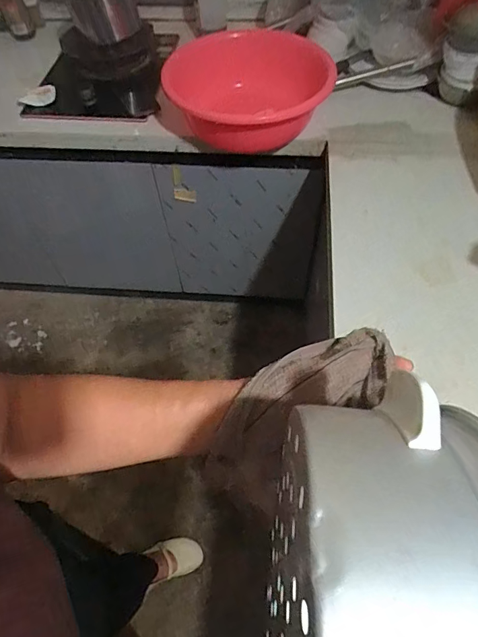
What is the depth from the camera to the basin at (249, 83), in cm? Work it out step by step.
Edges: (161, 81), (336, 81)
Real span parallel to the image plane ≈ 40.2 cm
Span in pixels = 336 - 161 = 175 px
Focal length ≈ 420 px
Distance = focal length * real span / span in pixels = 420 * 40.2 / 175 = 96.5 cm
